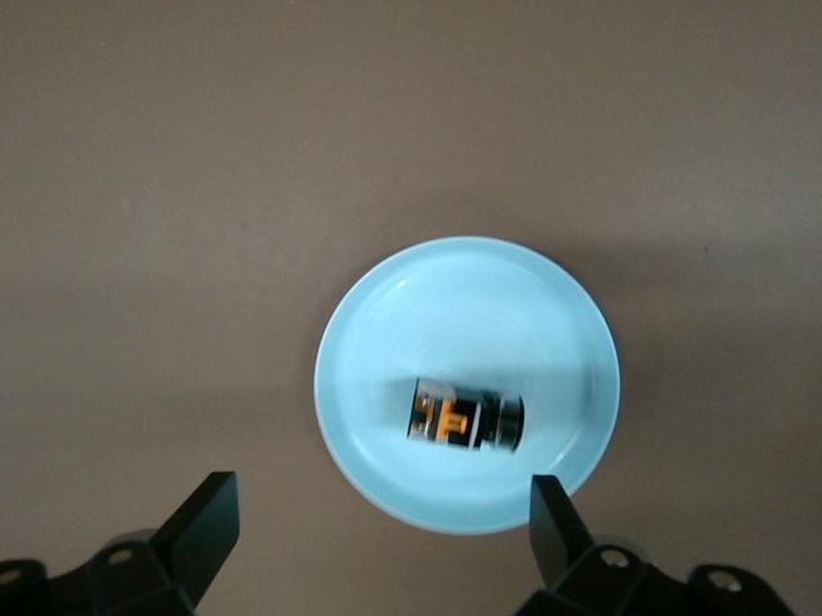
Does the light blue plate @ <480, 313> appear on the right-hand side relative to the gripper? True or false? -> true
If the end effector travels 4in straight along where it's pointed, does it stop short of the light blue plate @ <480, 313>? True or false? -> true
